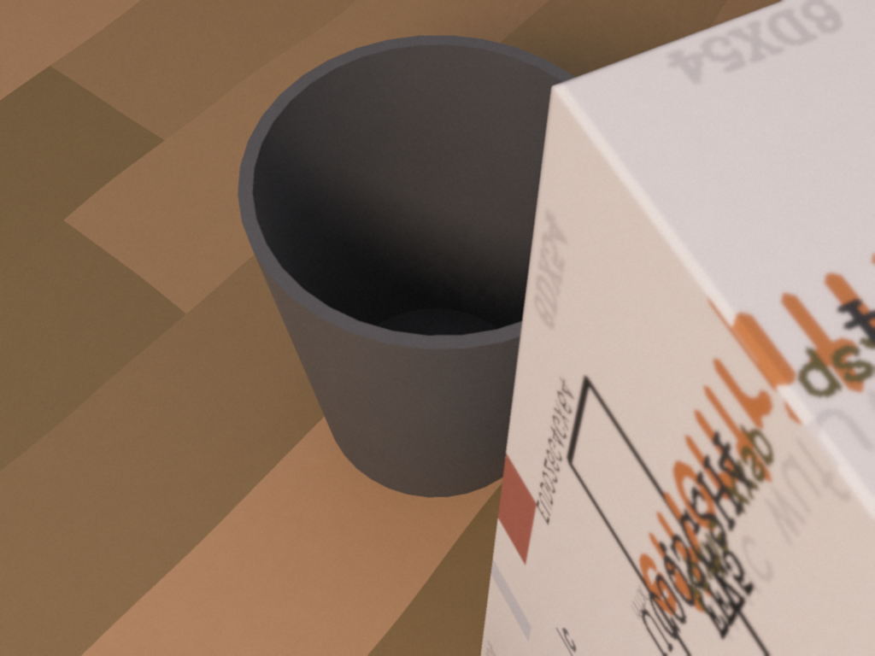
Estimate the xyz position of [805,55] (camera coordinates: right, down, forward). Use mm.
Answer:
(40, -30, 139)

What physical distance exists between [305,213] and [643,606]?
0.488 ft

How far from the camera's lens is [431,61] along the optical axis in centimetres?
28.6

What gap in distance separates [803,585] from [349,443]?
19.2cm

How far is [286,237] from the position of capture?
287 millimetres

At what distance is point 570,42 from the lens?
0.41m

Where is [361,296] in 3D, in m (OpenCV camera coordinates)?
(-0.020, -0.008, 0.334)

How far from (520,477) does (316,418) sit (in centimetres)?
13.6

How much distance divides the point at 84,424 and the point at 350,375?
4.05 inches

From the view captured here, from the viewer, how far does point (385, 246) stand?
12.86 inches

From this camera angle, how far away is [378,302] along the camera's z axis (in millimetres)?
340

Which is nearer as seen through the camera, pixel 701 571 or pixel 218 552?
pixel 701 571

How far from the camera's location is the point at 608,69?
0.14 meters

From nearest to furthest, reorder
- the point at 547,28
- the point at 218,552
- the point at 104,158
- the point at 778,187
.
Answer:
the point at 778,187 < the point at 218,552 < the point at 104,158 < the point at 547,28

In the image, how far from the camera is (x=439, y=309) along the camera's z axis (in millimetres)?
349

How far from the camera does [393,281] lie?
33.7 cm

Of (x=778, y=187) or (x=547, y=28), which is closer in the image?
(x=778, y=187)

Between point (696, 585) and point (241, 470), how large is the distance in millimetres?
190

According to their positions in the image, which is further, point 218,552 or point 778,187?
point 218,552

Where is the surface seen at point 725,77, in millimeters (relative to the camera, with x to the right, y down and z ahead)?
(31, -27, 137)

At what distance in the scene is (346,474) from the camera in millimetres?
326

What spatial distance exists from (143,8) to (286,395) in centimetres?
15.5

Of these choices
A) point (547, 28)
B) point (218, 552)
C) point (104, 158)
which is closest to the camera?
point (218, 552)
